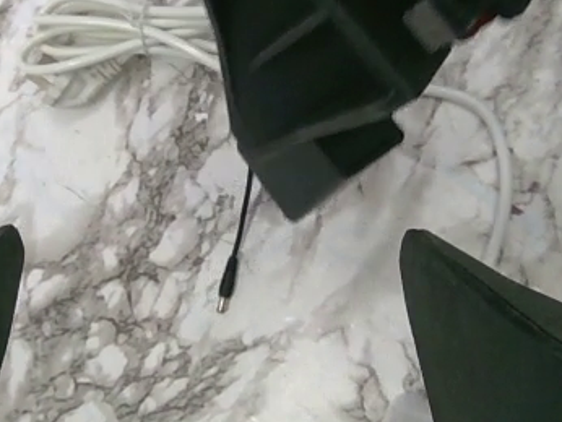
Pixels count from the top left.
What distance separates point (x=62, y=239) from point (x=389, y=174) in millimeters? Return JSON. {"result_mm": 225}
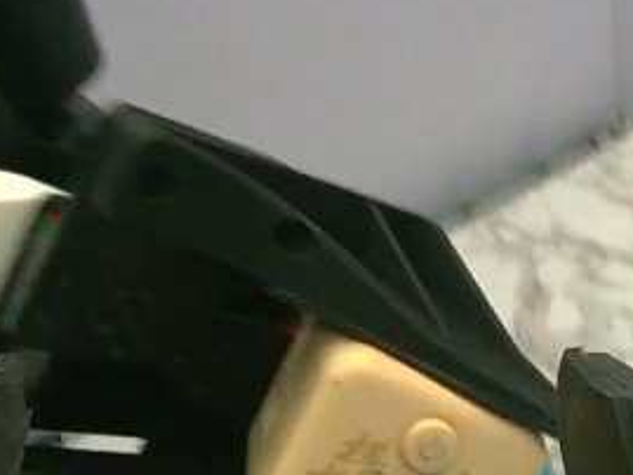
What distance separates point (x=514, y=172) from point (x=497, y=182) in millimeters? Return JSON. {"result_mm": 23}
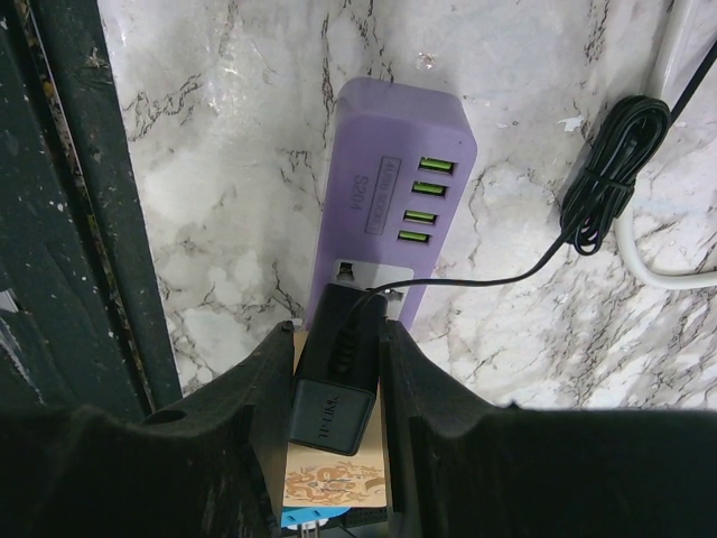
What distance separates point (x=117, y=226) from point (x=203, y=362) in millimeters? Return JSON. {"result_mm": 101}
